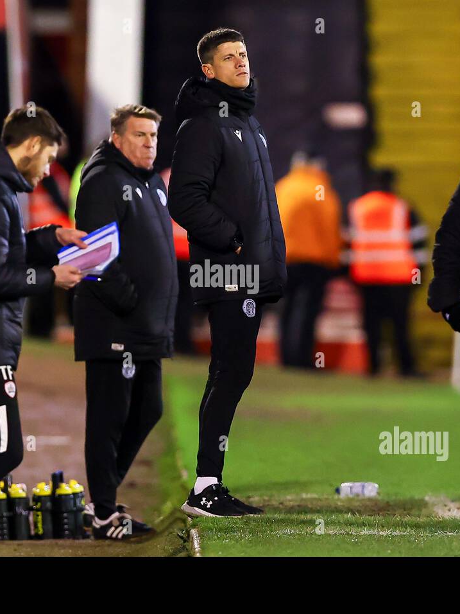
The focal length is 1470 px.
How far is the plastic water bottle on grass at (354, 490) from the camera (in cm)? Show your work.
Opposite edges: (335, 490), (378, 490)
True span ≈ 22.3 cm
Span in pixels = 378 − 335 = 43 px
Distance = focal length × true span ÷ span in pixels = 1470 × 22.3 ÷ 43 = 762.3 cm
